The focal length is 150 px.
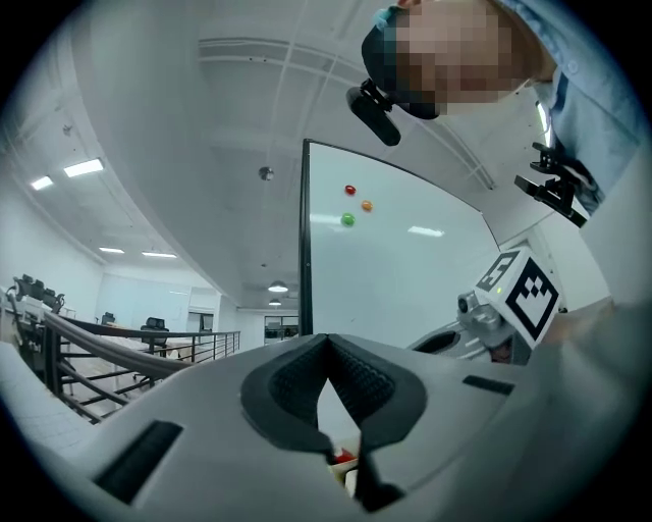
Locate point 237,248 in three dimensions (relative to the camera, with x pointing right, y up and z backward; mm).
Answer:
(-2088, 302, -3299)

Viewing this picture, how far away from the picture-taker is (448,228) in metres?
0.46

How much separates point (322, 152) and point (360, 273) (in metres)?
0.40

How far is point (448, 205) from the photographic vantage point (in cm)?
56.0

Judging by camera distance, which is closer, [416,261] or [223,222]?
[416,261]

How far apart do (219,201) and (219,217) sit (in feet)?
1.10

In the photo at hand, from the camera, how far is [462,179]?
7.800 feet

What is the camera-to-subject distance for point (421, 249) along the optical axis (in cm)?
35.9

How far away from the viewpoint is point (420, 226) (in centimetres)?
40.1

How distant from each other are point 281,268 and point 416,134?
4.20 metres

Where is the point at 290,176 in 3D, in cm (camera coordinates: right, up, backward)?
(-57.6, 134.3, -223.3)

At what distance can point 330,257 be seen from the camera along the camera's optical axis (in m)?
0.27

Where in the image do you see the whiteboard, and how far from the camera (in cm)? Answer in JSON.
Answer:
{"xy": [408, 276], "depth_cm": 30.8}

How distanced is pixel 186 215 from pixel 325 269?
252.6 cm

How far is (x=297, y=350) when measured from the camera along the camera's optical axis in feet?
0.27

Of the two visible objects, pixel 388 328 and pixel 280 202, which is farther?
pixel 280 202

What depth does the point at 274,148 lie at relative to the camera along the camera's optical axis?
1843 millimetres

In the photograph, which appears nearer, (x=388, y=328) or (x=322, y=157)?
(x=388, y=328)
